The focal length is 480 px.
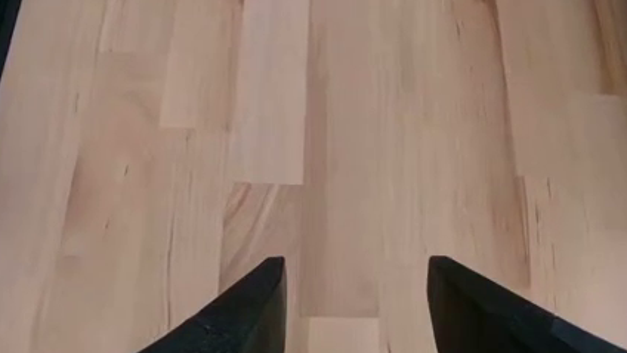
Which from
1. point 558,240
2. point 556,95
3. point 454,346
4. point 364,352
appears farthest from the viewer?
point 556,95

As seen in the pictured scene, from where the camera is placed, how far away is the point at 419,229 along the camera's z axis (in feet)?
0.959

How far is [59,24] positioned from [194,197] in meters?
0.156

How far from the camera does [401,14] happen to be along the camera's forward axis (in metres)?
0.349

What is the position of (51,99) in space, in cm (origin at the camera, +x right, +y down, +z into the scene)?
(-16.7, -4.9, 30.6)

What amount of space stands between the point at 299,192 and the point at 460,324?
212 mm

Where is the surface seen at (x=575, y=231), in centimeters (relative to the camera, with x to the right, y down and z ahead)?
(16.6, 3.5, 29.9)

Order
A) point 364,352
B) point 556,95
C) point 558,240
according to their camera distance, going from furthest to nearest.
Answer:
1. point 556,95
2. point 558,240
3. point 364,352

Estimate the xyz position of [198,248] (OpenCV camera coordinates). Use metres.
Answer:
(-0.067, 0.042, 0.279)

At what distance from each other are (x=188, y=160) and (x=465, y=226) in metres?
0.176

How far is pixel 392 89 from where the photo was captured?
32.6 centimetres

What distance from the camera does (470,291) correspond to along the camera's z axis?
0.085 metres

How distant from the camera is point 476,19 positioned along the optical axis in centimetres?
35.2

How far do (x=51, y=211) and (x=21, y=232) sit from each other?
0.019 m

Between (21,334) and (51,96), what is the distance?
14.6 centimetres

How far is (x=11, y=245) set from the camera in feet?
0.893

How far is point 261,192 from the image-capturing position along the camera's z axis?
294mm

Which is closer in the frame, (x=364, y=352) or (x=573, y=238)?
(x=364, y=352)

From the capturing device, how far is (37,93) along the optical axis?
30.7cm

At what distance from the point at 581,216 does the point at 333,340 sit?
17.8 cm

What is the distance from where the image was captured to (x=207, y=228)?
0.284 m

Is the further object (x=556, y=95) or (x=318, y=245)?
(x=556, y=95)
